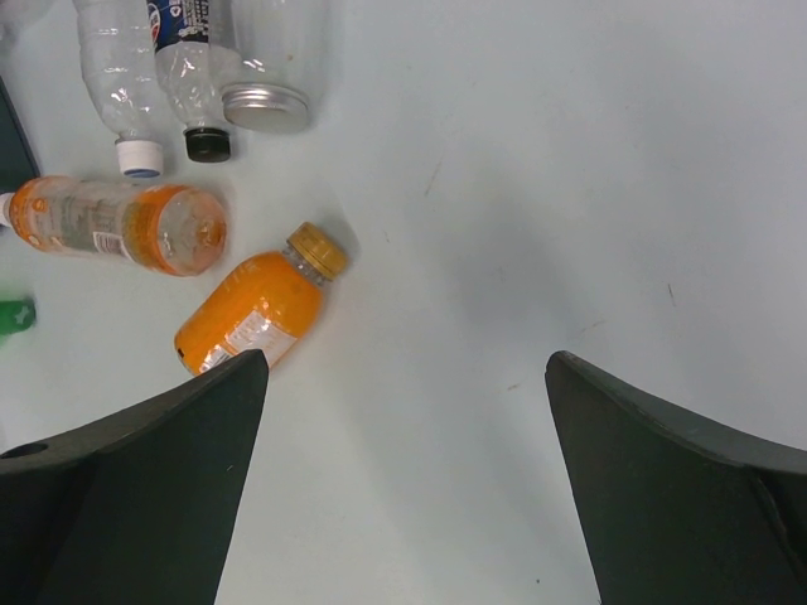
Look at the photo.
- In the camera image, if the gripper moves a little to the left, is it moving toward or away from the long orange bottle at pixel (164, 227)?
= toward
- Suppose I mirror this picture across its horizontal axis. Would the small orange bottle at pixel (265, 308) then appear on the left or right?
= left
